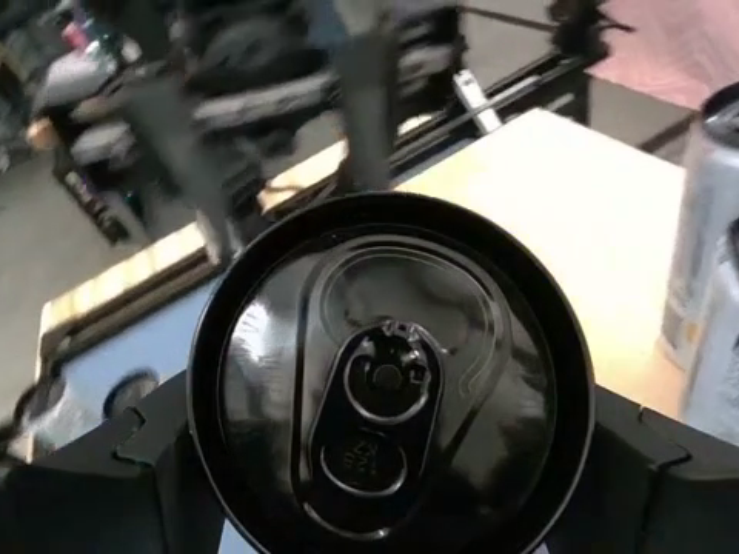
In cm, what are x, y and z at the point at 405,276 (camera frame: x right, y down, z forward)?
(0.6, 0.0, 8.3)

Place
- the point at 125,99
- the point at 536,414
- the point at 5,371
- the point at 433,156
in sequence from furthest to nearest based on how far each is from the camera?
the point at 5,371 > the point at 433,156 > the point at 125,99 > the point at 536,414

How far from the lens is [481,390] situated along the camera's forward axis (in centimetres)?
7.8

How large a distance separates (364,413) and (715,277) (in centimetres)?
15.4

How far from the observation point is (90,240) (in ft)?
8.436

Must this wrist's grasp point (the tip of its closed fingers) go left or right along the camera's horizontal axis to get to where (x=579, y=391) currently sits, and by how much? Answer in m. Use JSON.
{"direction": "right", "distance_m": 0.030}

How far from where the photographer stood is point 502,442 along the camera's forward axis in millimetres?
76

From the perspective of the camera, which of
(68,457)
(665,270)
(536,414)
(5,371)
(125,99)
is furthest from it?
(5,371)

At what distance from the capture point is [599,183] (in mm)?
483

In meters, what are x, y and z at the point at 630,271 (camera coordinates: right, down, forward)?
(0.203, -0.004, 0.407)

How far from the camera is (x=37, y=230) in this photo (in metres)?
2.881

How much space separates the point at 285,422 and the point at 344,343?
0.050 ft

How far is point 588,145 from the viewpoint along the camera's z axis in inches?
20.76

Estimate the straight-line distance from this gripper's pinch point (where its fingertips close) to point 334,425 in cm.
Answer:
3.5

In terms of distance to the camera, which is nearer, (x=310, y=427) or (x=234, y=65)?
(x=310, y=427)

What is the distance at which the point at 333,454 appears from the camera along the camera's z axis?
75 mm

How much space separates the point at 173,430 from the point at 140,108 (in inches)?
7.25

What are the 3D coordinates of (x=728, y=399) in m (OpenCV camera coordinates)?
(0.132, 0.045, 0.194)

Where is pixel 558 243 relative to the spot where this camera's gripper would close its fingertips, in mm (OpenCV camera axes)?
(160, -48, 334)

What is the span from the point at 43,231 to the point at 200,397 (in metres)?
3.392

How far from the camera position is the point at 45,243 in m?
2.717

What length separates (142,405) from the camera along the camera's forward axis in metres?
0.073

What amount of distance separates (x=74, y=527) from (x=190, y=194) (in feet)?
0.704

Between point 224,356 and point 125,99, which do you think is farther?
point 125,99

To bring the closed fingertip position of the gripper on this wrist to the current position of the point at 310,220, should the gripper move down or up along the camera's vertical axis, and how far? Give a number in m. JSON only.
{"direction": "up", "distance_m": 0.030}

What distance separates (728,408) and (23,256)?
10.778ft

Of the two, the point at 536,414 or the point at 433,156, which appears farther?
the point at 433,156
